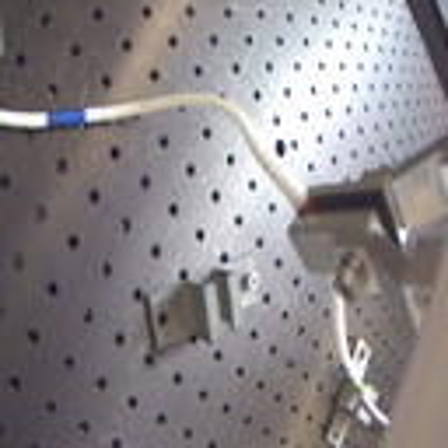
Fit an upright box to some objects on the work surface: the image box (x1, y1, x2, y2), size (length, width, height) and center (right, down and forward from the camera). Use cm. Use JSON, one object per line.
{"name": "gray metal bracket", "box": [147, 256, 259, 350], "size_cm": [9.0, 3.2, 2.9], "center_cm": [-0.6, 4.1, 25.1]}

